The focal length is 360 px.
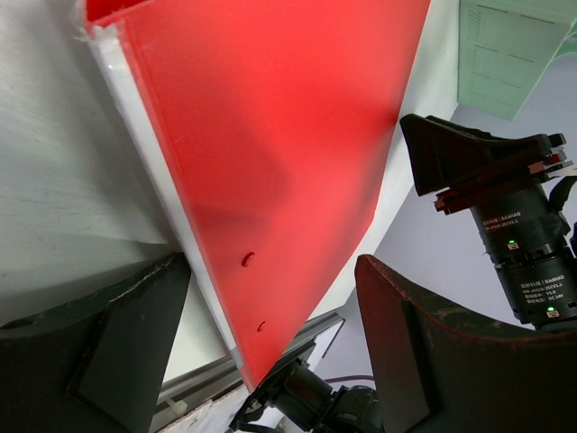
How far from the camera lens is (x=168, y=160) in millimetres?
98

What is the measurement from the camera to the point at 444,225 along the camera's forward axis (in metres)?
0.664

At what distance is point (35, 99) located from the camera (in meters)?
0.078

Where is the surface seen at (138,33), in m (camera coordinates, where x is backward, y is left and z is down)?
(-0.073, 0.030, -0.039)

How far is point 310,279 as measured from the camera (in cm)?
30.6

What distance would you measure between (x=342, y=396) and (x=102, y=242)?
0.394 meters

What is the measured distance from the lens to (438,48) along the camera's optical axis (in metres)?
0.328

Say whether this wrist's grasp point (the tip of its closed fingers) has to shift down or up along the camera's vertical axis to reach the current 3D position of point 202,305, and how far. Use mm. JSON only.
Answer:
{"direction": "down", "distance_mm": 29}

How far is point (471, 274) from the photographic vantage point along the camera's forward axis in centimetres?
64.3

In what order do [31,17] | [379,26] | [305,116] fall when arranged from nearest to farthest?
[31,17] < [305,116] < [379,26]

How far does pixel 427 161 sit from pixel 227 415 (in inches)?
11.87

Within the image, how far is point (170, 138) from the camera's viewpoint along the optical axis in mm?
95

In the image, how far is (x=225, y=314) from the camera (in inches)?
7.14

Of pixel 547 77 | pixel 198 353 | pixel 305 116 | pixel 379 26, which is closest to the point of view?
pixel 305 116

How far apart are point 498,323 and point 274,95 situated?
10.0cm

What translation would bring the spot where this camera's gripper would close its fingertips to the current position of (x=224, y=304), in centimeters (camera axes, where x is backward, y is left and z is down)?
(-2.4, 2.3, 2.5)

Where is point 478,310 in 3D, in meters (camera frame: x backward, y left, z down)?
(-0.634, -0.355, 0.164)

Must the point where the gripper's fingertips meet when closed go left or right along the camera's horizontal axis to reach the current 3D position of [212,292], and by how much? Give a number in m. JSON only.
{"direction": "left", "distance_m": 0.026}

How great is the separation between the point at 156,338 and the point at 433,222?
2.126 feet

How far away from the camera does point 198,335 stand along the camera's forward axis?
0.206m

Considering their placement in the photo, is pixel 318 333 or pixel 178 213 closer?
pixel 178 213

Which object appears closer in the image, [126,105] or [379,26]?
[126,105]

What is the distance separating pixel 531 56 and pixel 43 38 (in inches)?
16.10

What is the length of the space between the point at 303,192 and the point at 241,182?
0.068 m

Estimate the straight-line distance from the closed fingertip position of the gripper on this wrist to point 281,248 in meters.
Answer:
0.061

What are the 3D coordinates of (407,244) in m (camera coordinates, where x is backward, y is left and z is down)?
(-0.685, -0.243, 0.048)

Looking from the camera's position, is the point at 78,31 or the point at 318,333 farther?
the point at 318,333
